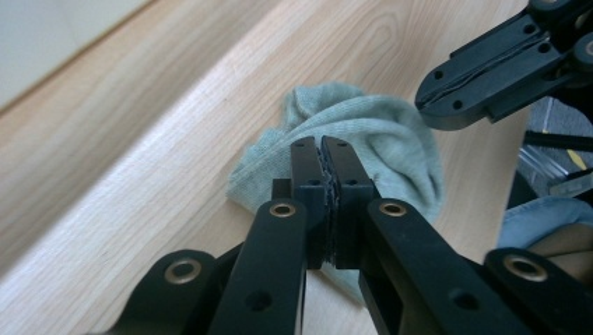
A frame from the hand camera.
Q1. What distance separates the cloth located at (378,131) from the camera (metres)? Leave out the unit.
A1. 0.133

Q2. How far away does the spot at (120,246) sit from the point where this was shot (metres)? Leave out the unit.
A2. 0.112

Q3. How far does the camera sit from the spot at (400,161) (metres)? Leave out the unit.
A3. 0.137

Q4. At what distance from the camera does the spot at (253,110) appear (metres)? Leave out the unit.
A4. 0.147

